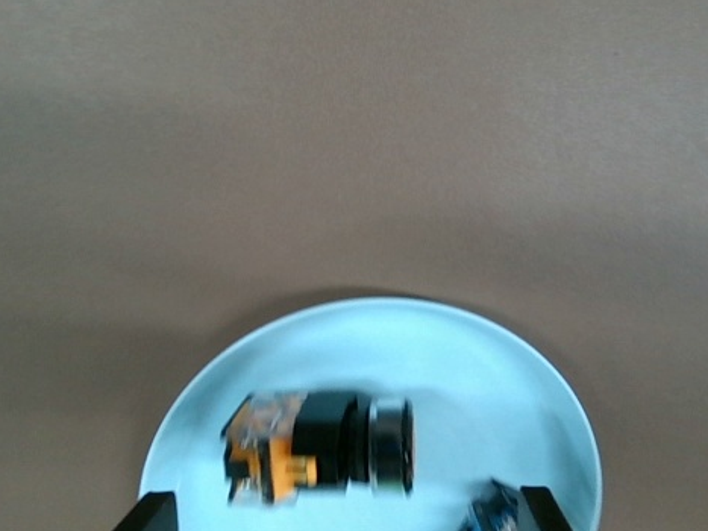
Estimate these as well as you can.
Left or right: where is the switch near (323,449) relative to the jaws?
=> left
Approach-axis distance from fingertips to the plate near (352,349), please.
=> 7.1 centimetres
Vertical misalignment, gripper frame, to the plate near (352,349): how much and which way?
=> up: 2.9 centimetres
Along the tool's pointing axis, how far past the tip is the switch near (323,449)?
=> 3.8 centimetres
